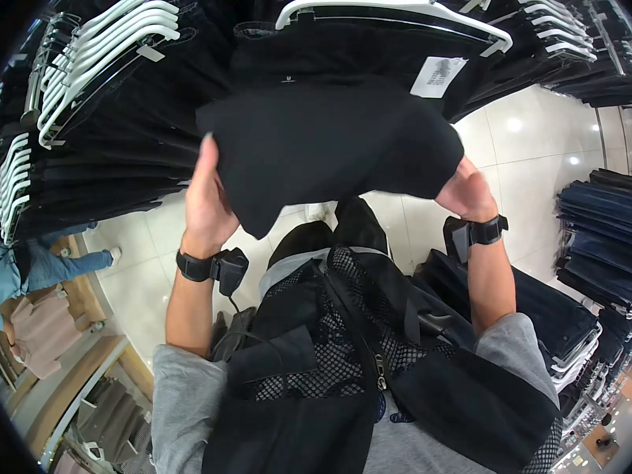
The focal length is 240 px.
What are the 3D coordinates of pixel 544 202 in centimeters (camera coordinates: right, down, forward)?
(177.1, -28.5, 123.7)

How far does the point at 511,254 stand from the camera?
128.3 cm

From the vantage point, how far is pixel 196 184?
21.5 centimetres

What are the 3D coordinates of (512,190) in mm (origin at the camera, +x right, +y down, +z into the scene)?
(1283, -314, 1185)

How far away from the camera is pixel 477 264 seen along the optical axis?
304mm

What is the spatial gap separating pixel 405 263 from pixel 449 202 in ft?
3.973

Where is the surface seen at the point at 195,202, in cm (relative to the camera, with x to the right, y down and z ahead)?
(-12.3, -3.5, 22.3)

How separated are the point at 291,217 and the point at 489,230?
1113 mm

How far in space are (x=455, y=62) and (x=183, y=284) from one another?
1.806ft

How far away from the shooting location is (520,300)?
0.726 meters

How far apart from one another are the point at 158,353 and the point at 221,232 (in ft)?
0.700

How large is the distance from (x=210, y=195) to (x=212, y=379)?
23.9cm

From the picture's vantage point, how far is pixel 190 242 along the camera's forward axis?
0.878 feet

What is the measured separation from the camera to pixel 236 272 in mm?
292

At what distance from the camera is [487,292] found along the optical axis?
0.980 feet

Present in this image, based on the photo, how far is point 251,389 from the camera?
23.5 cm

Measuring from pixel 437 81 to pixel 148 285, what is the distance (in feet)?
6.039

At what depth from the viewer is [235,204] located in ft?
0.790
